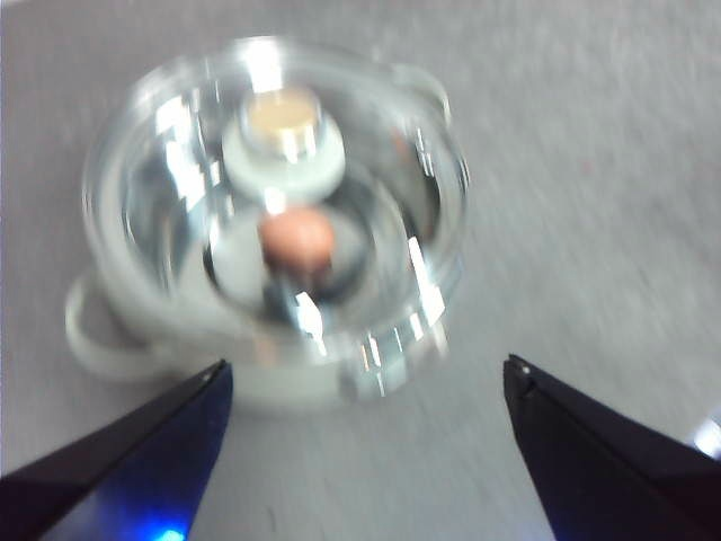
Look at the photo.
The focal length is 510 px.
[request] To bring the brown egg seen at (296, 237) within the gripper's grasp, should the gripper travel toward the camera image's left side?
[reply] Yes
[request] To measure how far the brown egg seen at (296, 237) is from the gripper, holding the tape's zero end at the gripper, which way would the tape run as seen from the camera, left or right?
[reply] Left
